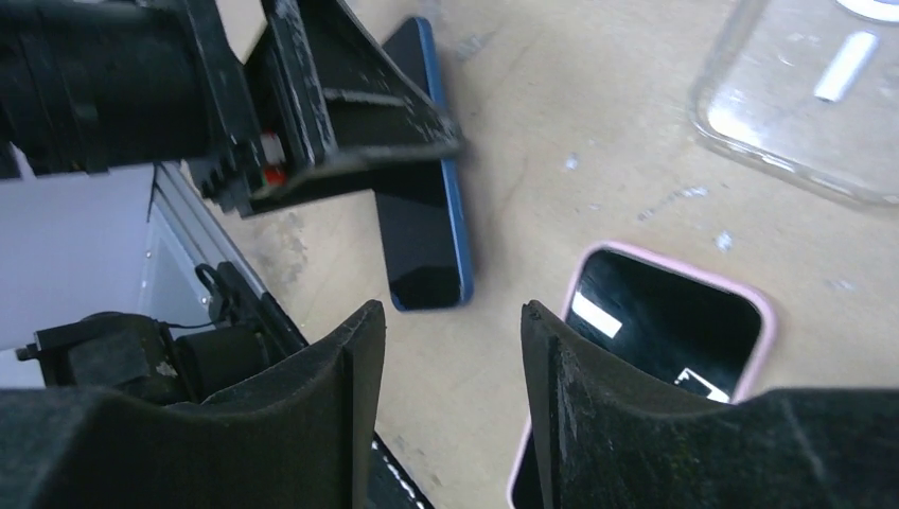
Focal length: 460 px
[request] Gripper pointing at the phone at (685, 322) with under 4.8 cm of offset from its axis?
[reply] No
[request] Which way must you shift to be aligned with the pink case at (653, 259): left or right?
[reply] Right.
